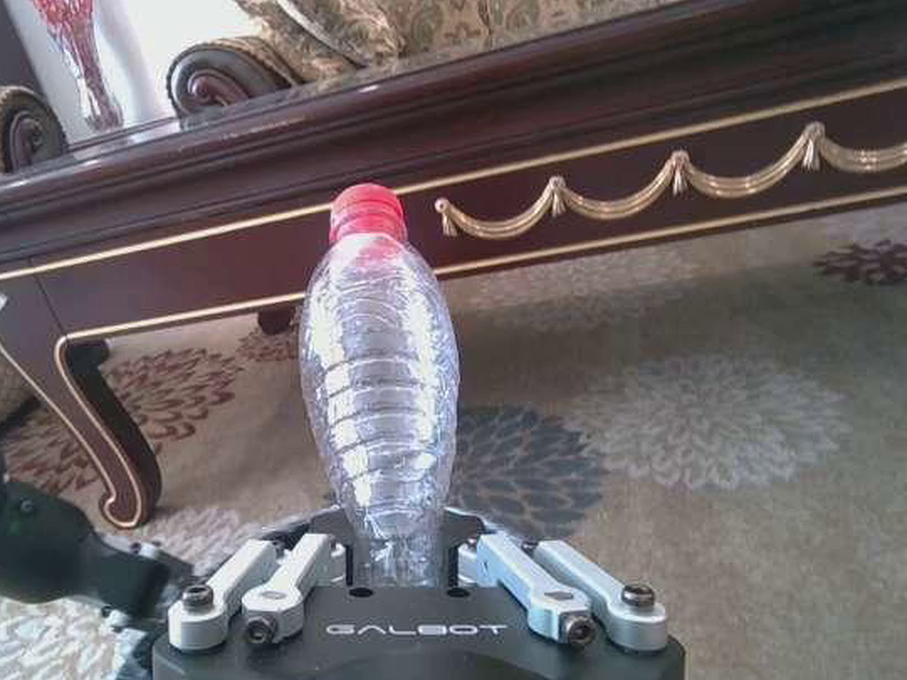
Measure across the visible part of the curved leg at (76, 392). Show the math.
True size ≈ 37.4 cm
Edges: (6, 281), (150, 509)
Size in pixels = √((150 − 6)² + (509 − 281)²) = 270 px
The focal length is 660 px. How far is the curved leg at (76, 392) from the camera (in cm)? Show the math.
Distance from the camera = focal length × true size ÷ size in pixels = 660 × 37.4 ÷ 270 = 91.4 cm
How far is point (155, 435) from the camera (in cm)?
123.9
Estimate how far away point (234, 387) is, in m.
1.35
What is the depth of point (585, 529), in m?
0.75
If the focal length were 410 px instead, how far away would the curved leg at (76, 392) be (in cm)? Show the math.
Distance from the camera = focal length × true size ÷ size in pixels = 410 × 37.4 ÷ 270 = 56.8 cm
